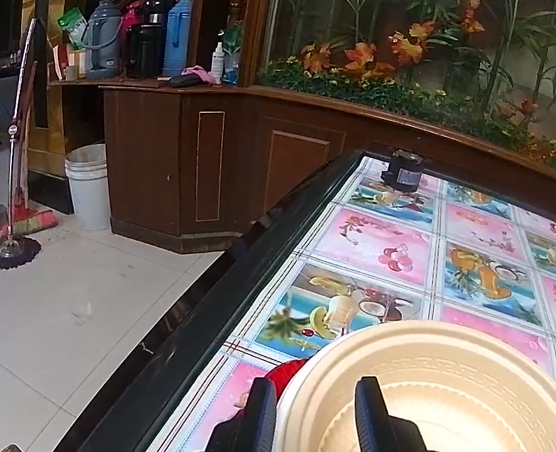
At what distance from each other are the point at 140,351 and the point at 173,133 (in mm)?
1295

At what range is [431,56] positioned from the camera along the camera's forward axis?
1.22m

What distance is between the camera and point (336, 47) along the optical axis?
1330 millimetres

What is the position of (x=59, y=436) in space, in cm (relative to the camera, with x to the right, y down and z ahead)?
(-64.6, 56.0, 85.2)

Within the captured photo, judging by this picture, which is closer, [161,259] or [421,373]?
[421,373]

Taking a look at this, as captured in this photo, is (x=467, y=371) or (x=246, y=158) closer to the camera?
(x=467, y=371)

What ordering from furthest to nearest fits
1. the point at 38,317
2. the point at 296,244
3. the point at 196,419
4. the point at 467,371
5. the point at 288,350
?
the point at 38,317
the point at 296,244
the point at 288,350
the point at 196,419
the point at 467,371

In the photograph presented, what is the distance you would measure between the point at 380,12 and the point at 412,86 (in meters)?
0.31

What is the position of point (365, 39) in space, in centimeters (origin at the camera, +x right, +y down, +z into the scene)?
(29.7, -69.8, 127.7)

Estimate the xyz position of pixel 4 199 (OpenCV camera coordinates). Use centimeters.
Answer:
(-175.1, -24.8, 201.2)

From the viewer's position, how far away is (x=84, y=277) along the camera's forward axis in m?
1.49

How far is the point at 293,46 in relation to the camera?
4.610 ft

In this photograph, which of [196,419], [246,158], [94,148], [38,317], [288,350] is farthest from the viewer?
[94,148]

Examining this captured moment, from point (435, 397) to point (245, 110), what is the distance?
4.730 ft

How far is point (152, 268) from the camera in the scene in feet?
5.19

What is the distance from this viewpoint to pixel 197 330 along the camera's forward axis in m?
0.29

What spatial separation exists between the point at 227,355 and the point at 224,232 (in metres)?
1.48

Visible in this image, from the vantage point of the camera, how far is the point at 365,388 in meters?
0.10

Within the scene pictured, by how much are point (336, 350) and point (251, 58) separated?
143.8 centimetres

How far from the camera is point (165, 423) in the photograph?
21.7 centimetres

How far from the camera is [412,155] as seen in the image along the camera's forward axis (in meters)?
0.61

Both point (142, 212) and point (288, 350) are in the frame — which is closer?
point (288, 350)

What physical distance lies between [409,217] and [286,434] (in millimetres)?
450
